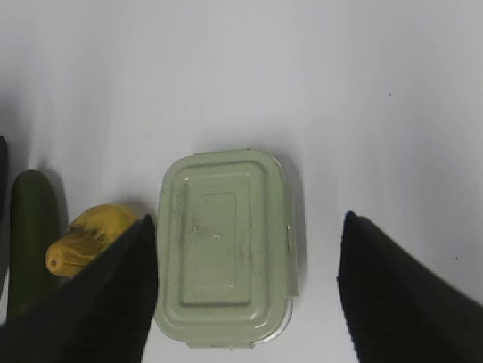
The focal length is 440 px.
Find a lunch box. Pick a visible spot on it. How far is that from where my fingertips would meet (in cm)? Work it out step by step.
Where the fingertips would meet: at (247, 248), depth ≈ 12.1 cm
Lunch box: at (225, 247), depth ≈ 32.0 cm
Forward = object depth - fingertip depth = 32.0 - 12.1 = 19.9 cm
Right of the fingertips ≈ -1.8 cm
Down from the fingertips ≈ 4.1 cm
Straight-line distance = sqrt(forward^2 + right^2 + down^2) = sqrt(19.9^2 + (-1.8)^2 + 4.1^2) = 20.4 cm
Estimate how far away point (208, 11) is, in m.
0.47
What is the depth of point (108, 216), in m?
0.36
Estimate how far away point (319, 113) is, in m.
0.40
